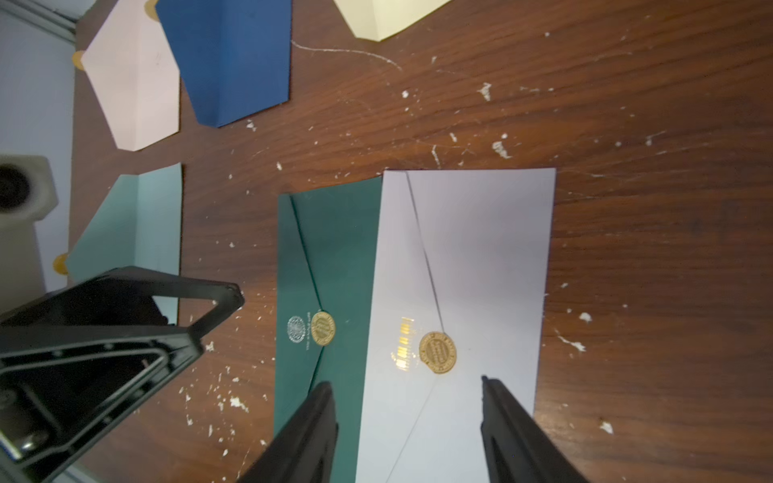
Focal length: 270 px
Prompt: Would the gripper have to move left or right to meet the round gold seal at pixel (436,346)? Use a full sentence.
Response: The side of the gripper that the round gold seal at pixel (436,346) is on is the right.

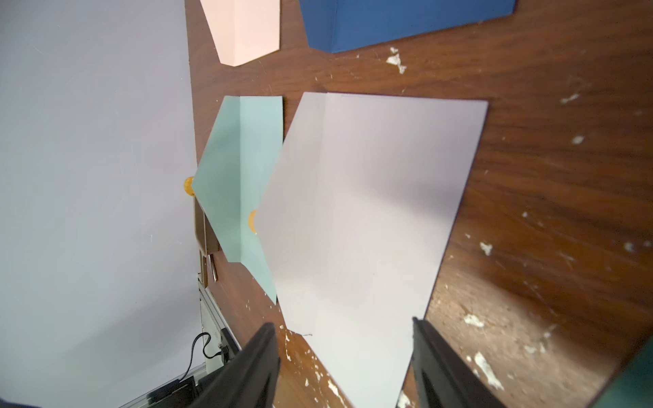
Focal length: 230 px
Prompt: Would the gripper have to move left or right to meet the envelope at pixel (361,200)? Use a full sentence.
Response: The side of the gripper that the envelope at pixel (361,200) is on is the right.

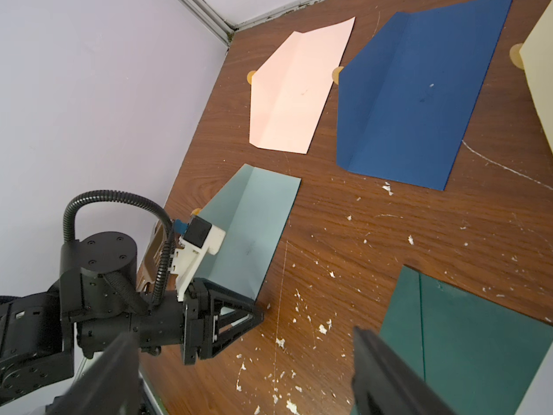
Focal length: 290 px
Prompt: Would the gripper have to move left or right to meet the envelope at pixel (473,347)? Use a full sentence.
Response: The side of the gripper that the envelope at pixel (473,347) is on is the right.

